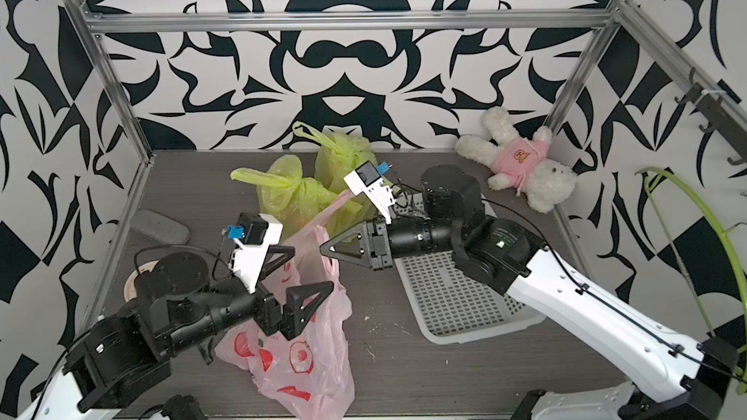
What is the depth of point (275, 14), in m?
0.952
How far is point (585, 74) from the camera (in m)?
1.039
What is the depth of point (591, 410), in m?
0.541
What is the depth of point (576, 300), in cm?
45.7
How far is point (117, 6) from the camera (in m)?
0.947
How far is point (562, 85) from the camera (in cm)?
110.6
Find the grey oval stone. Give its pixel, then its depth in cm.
(171, 234), 100.8 cm
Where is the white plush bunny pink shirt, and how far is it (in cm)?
(526, 166), 108.9 cm
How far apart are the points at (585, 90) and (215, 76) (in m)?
0.956
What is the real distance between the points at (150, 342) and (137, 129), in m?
0.866
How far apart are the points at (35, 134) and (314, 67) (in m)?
0.632
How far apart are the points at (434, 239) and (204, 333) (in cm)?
31.0
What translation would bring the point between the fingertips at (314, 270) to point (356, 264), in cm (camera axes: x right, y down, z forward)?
6.0, -0.8, 0.4
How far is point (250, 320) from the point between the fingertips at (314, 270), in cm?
11.7
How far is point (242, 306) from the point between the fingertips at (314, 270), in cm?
12.0
